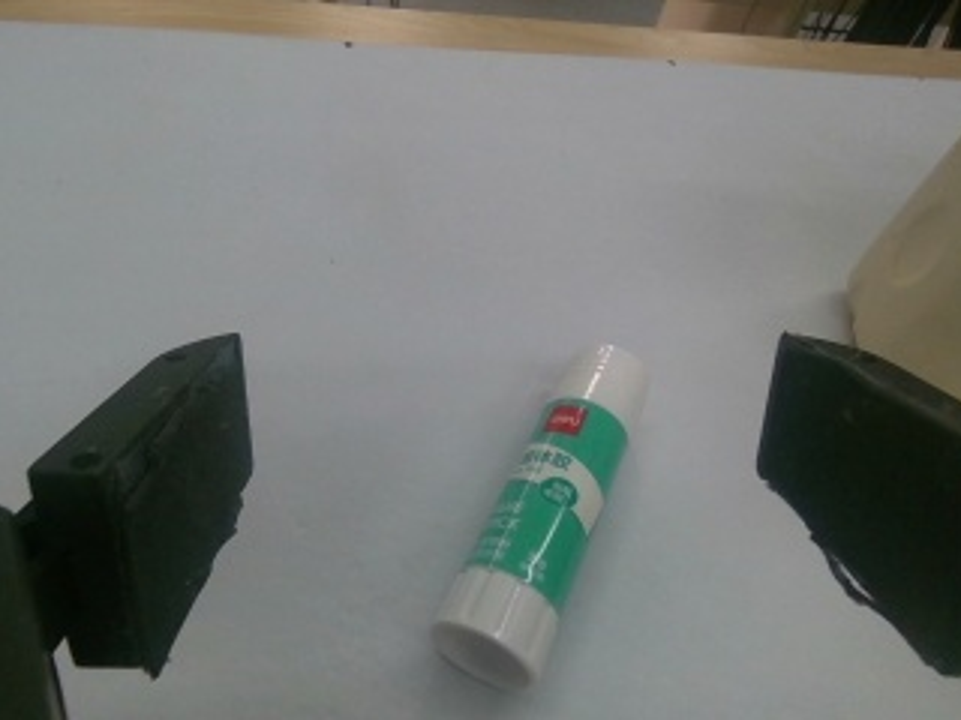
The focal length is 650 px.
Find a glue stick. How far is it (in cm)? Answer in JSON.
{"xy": [494, 631], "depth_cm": 13.3}
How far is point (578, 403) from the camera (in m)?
0.176
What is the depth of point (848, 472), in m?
0.084
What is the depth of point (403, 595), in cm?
15.9
